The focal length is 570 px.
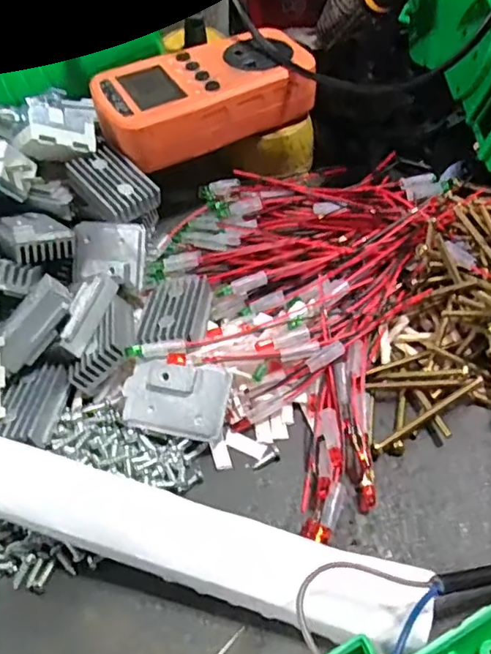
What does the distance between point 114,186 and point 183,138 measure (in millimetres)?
50

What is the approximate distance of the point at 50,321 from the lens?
0.841 ft

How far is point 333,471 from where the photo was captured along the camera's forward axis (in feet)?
0.77

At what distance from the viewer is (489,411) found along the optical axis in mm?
254

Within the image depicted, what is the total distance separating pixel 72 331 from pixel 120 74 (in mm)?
171

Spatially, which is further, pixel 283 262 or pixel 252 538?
pixel 283 262

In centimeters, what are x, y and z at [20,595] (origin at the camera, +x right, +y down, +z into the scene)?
(-8.7, 10.4, 22.1)

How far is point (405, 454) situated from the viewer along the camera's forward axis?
0.25 m

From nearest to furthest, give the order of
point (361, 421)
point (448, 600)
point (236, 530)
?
point (448, 600) → point (236, 530) → point (361, 421)

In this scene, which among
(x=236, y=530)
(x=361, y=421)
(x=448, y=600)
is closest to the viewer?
(x=448, y=600)

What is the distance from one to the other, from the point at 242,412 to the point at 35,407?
0.09 metres

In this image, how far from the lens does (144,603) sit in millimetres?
217

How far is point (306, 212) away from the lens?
327 millimetres

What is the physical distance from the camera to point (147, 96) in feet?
1.06

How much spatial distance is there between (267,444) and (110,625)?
0.310 feet

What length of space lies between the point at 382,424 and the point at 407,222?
0.364 feet

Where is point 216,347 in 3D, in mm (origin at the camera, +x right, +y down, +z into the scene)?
(-14, 10, 273)

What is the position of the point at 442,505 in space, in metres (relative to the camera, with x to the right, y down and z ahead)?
(0.081, 0.074, 0.232)

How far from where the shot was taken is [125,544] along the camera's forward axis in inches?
8.06

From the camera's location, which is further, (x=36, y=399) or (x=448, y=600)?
(x=36, y=399)

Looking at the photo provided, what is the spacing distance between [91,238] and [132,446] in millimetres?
113

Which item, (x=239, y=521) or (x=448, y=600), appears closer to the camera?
(x=448, y=600)

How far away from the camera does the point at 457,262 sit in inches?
10.78
